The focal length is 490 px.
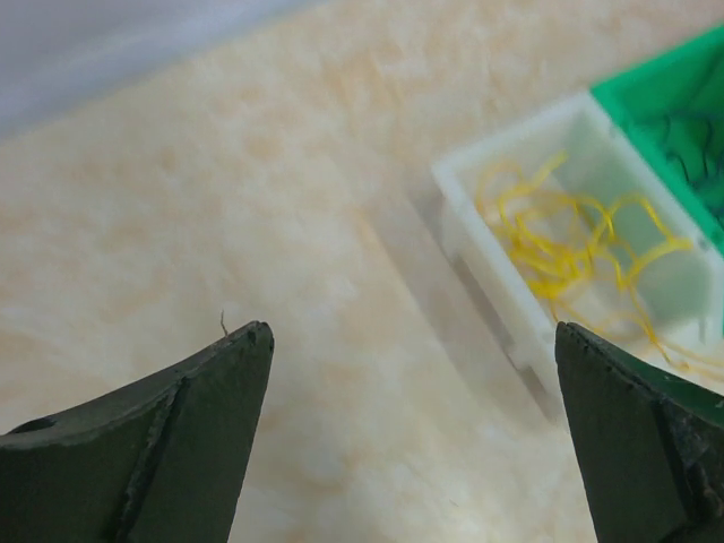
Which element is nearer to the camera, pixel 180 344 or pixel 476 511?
pixel 476 511

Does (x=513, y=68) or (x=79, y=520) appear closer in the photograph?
(x=79, y=520)

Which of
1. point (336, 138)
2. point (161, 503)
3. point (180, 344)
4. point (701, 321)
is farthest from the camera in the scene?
point (336, 138)

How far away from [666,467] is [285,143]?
1.211ft

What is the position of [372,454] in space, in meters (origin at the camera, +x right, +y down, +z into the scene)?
(0.008, 0.119, 0.319)

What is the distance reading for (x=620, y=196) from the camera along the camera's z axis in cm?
30.4

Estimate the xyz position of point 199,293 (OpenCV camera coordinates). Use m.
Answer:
(-0.116, 0.016, 0.365)

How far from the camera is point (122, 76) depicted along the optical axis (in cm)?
43.8

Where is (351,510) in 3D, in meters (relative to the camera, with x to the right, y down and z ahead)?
(-0.006, 0.151, 0.309)

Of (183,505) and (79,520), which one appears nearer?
(79,520)

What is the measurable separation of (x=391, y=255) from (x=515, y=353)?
0.113 m

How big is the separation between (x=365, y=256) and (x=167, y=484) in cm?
27.9

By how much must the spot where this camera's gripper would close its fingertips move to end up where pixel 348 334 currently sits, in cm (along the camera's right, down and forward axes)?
(-2.4, 2.5, 19.7)

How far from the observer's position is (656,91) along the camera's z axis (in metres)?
0.331

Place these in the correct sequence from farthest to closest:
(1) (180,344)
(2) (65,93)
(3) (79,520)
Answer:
(2) (65,93) → (1) (180,344) → (3) (79,520)

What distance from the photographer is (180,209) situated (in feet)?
1.276

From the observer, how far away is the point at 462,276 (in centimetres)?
35.2

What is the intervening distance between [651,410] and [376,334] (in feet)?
0.866

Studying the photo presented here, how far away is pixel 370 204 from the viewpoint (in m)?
0.378

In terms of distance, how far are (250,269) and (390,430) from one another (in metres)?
0.153

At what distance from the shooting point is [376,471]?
1.033 ft

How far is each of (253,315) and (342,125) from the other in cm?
16.9

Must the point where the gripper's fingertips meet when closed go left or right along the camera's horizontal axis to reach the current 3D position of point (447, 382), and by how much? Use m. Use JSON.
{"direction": "right", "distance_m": 0.043}

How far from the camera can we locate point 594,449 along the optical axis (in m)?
0.111

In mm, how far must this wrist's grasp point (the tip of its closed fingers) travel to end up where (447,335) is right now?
198

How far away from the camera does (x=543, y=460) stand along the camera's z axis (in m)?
0.307

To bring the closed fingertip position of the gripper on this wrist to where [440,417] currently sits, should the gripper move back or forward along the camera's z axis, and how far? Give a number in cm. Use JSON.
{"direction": "forward", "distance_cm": 17.3}
